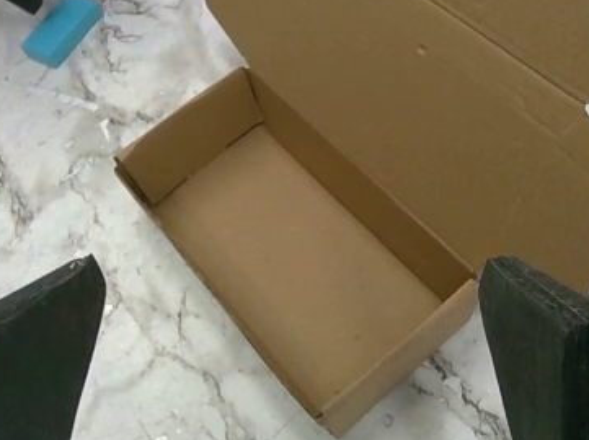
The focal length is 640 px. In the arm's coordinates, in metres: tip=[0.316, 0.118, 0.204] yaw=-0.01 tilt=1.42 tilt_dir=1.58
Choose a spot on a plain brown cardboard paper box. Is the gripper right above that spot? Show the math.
Plain brown cardboard paper box: pixel (426, 28)
Where the gripper would land: (343, 405)
Offset right in the image: about 0.047 m
Offset up in the image: about 0.142 m
Image right, in the arm's axes = (cos(yaw), sin(yaw)) = (cos(-0.01), sin(-0.01)) = (1.000, -0.010)
Image up, in the arm's axes = (-sin(yaw), cos(yaw)) = (0.010, 1.000)
Move = offset right * image right + offset up * image up = 0.047 * (1.000, -0.010) + 0.142 * (0.010, 1.000) = (0.048, 0.142) m
Target = tip + move = (0.316, 0.118) + (0.048, 0.142) = (0.364, 0.260) m
Length of the move = sqrt(0.048^2 + 0.142^2) = 0.150 m
Lined up (within 0.02 m)? 0.150 >= 0.02, so no
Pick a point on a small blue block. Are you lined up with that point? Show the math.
Small blue block: pixel (67, 23)
Where the gripper would land: (343, 405)
Offset right in the image: about -0.197 m
Offset up in the image: about 0.288 m
Image right, in the arm's axes = (cos(yaw), sin(yaw)) = (cos(-0.01), sin(-0.01)) = (1.000, -0.010)
Image up, in the arm's axes = (-sin(yaw), cos(yaw)) = (0.010, 1.000)
Move = offset right * image right + offset up * image up = -0.197 * (1.000, -0.010) + 0.288 * (0.010, 1.000) = (-0.194, 0.290) m
Target = tip + move = (0.316, 0.118) + (-0.194, 0.290) = (0.122, 0.408) m
Length of the move = sqrt((-0.194)^2 + 0.290^2) = 0.349 m
Lined up (within 0.02 m)? 0.349 >= 0.02, so no
